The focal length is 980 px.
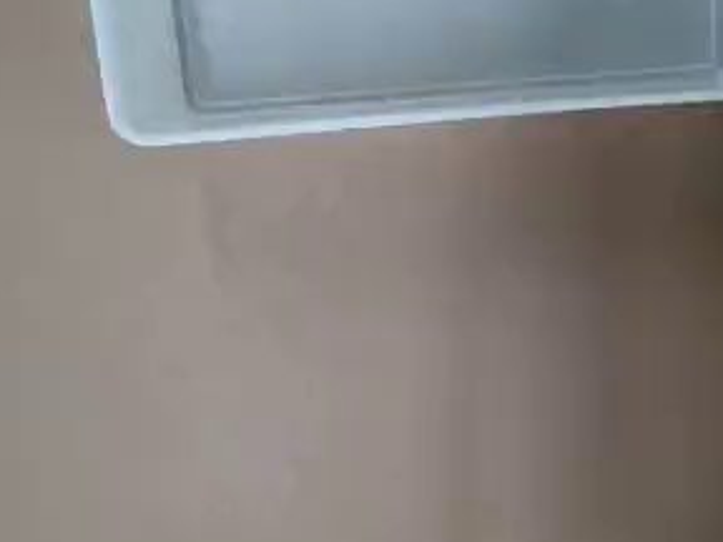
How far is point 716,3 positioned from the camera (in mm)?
526

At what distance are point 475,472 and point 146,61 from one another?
29.6cm

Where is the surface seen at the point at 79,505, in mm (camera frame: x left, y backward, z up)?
(168, -603, -141)

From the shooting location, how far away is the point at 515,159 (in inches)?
21.63

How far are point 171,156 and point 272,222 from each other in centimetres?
6.6

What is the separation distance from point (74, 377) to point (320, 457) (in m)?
0.150

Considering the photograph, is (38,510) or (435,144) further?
(38,510)

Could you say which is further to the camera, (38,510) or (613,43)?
(38,510)

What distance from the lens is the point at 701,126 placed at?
1.764ft

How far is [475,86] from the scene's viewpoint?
545 mm

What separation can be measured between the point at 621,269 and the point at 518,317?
0.217 feet

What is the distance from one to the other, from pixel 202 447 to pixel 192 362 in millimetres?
53

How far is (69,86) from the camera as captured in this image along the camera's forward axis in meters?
0.560

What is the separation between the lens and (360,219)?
1.843 feet

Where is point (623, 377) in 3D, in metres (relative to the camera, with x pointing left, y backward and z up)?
(-0.157, -0.566, -0.064)

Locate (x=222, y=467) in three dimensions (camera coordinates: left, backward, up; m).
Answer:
(0.082, -0.593, -0.118)

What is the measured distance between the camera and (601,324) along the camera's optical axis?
1.843 feet

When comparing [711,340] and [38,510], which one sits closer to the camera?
[711,340]

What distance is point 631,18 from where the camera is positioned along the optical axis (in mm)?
533

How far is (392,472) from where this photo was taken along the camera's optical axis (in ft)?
1.925

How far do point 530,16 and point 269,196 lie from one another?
0.177 meters
